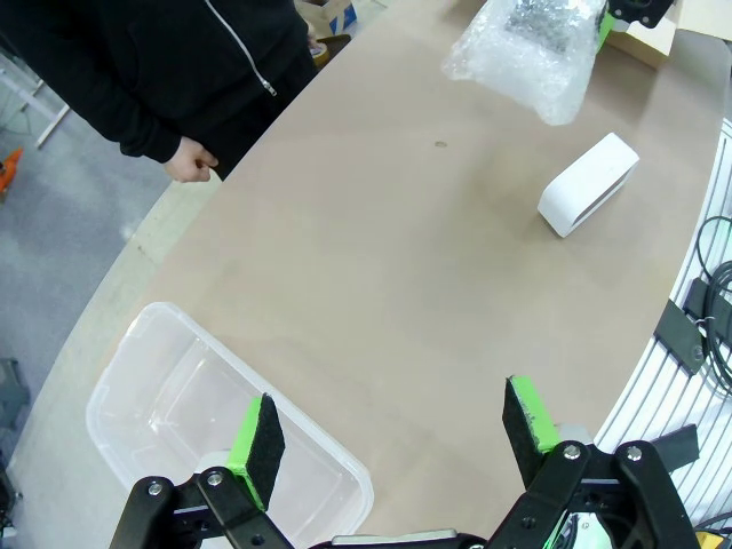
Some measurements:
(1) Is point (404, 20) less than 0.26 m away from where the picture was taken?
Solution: nope
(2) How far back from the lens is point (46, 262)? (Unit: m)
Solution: 1.82 m
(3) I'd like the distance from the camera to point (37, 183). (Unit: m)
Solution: 2.02 m
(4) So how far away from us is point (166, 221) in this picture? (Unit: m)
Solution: 1.69 m
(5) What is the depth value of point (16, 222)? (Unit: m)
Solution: 1.98 m
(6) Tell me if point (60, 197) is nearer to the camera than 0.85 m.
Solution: nope
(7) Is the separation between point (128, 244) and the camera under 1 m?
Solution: nope
